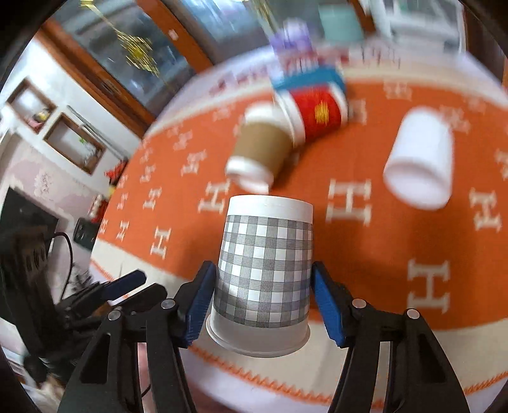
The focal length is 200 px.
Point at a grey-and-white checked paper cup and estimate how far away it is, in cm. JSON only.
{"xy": [264, 270], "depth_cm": 8.4}
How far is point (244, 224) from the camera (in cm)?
9.2
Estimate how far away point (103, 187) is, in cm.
124.9
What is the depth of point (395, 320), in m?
0.060
